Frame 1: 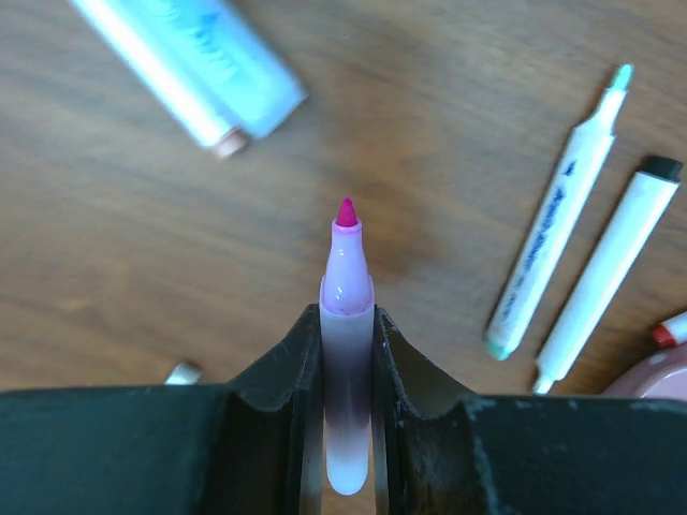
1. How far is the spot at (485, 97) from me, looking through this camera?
14.2 cm.
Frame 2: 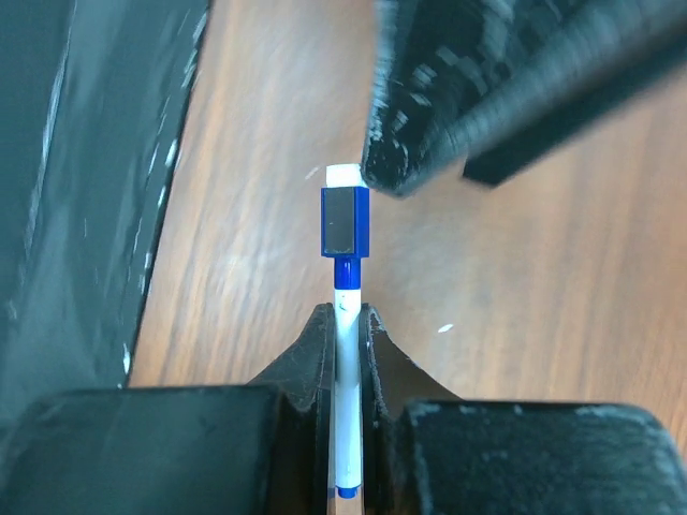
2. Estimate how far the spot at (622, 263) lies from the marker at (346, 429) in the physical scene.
19.4 cm.
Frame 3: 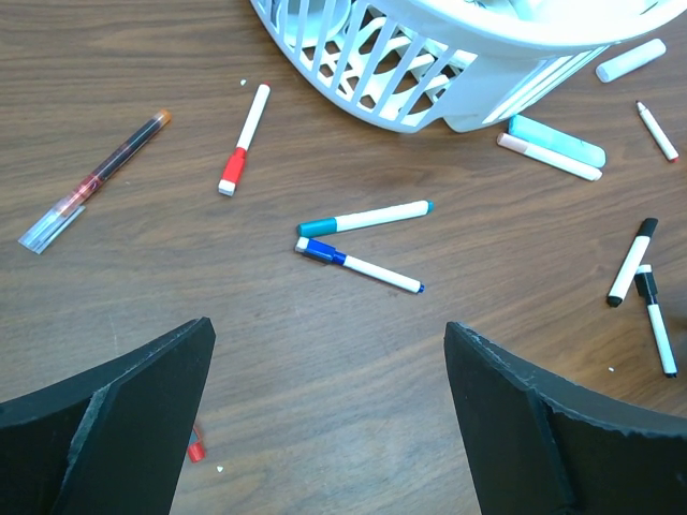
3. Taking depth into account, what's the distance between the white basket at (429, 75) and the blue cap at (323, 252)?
15.2 cm.
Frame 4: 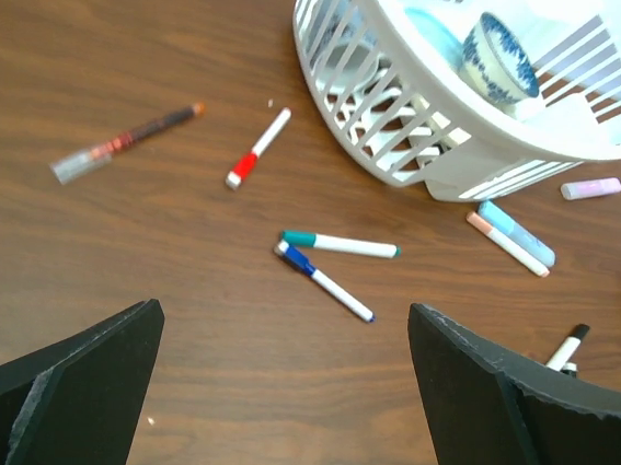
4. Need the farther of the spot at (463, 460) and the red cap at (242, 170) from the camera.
The red cap at (242, 170).
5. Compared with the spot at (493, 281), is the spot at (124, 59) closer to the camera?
Yes.
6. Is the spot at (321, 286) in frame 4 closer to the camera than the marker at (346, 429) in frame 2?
No.
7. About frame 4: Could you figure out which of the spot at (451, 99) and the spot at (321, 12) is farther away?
The spot at (321, 12).
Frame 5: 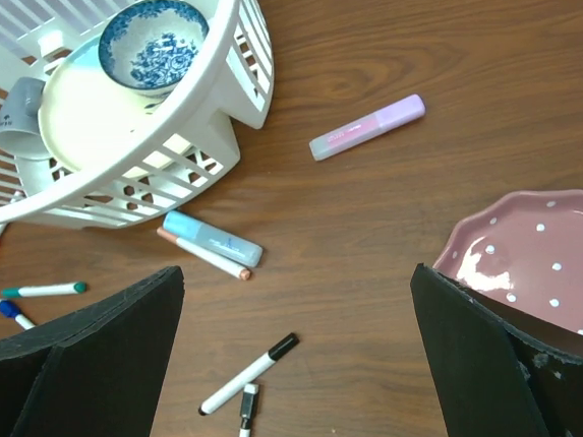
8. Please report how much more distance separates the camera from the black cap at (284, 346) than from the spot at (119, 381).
27.9 cm.
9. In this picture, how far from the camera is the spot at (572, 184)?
34.2 cm.
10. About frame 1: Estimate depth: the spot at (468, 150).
15.0 cm.
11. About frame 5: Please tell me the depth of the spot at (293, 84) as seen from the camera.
45.3 cm.
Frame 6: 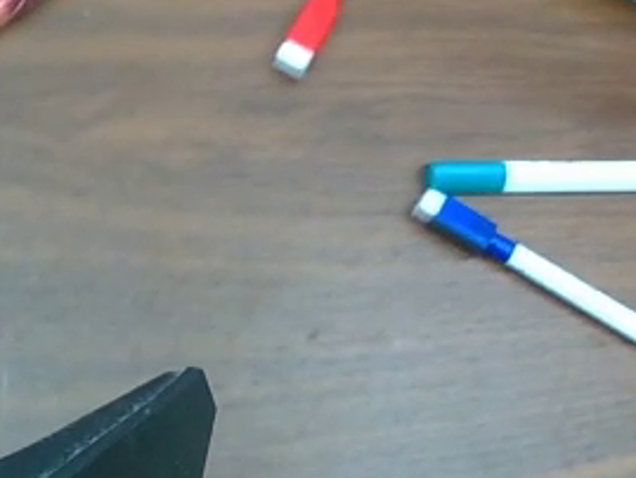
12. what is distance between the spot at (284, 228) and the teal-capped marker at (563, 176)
11.0 cm.
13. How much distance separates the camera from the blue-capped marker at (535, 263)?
34.3 cm.
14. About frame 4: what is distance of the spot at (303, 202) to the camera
41.1 cm.
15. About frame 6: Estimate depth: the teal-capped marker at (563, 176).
35.4 cm.
